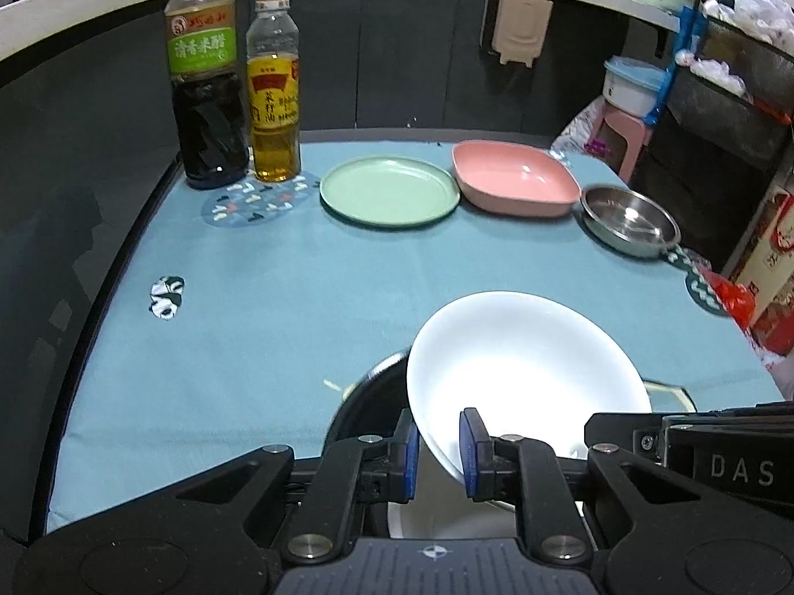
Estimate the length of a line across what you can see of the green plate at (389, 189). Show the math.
Real size ≈ 14.6 cm
Opposite edges: (319, 189), (460, 196)
Apparent size = sqrt((460 - 319)^2 + (196 - 189)^2) = 141 px
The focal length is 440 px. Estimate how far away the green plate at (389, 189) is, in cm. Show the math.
Depth = focal length * real size / apparent size = 440 * 14.6 / 141 = 45.6 cm
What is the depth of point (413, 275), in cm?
35.9
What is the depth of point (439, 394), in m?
0.164
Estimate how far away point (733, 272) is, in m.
0.992
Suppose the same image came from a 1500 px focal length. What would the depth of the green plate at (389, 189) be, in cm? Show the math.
Depth = focal length * real size / apparent size = 1500 * 14.6 / 141 = 155.3 cm
